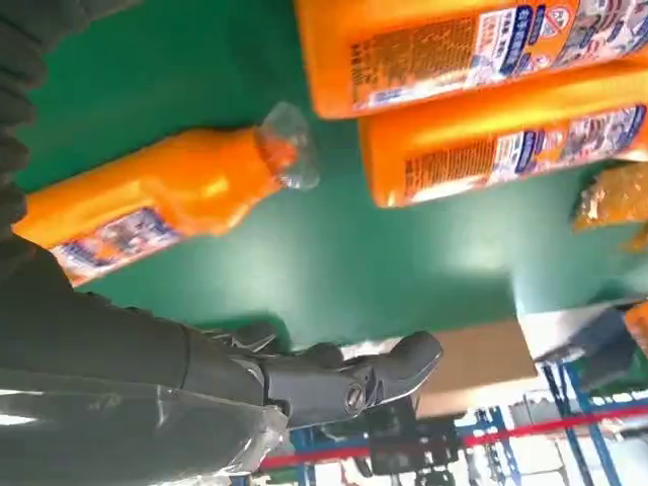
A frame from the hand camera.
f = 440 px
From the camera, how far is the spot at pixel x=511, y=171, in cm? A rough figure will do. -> Somewhere near 30 cm.
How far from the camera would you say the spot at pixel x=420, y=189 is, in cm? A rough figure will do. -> Close to 29 cm.
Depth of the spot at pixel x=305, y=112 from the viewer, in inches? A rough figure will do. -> 13 in, roughly.
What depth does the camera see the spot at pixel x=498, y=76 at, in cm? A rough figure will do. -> I'd estimate 24 cm.
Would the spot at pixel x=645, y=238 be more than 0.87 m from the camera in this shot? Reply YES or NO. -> NO
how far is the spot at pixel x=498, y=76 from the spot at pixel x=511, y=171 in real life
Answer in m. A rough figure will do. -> About 0.08 m, straight-line.
